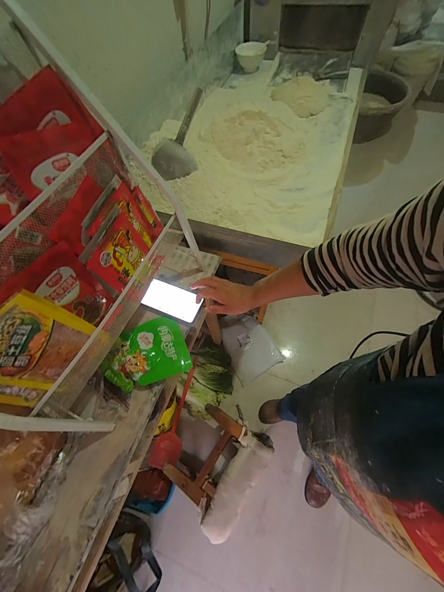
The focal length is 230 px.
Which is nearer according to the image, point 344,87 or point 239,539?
point 239,539

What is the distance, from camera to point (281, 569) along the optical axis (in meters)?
0.887

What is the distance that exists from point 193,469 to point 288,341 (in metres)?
0.762

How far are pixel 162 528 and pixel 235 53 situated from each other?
211.5 cm

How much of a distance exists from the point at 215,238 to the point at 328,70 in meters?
1.288

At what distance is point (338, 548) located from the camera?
2.972 ft

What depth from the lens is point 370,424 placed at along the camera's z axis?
0.268 m

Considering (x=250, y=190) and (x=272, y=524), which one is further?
(x=272, y=524)

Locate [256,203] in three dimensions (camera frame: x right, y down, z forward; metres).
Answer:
(0.106, -0.289, 0.723)

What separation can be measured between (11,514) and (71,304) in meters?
0.341

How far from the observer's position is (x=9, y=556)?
35.9 cm

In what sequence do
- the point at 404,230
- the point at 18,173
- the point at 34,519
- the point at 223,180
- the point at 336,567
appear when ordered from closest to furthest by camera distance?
the point at 404,230 < the point at 18,173 < the point at 34,519 < the point at 223,180 < the point at 336,567

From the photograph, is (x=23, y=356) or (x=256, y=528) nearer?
(x=23, y=356)

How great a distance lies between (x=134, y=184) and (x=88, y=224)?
0.422 ft

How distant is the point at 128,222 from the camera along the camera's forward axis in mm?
416

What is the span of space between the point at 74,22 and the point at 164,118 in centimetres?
30.1

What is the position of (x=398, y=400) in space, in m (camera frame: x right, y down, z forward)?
(0.166, 0.098, 0.218)

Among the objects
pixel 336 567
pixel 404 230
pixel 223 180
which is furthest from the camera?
pixel 336 567

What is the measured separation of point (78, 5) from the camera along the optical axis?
0.460m

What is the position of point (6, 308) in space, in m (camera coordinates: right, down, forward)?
(-0.243, 0.015, 0.262)

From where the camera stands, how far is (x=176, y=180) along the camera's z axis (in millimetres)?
648

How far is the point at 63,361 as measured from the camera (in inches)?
13.46

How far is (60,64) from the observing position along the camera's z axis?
29.3 centimetres
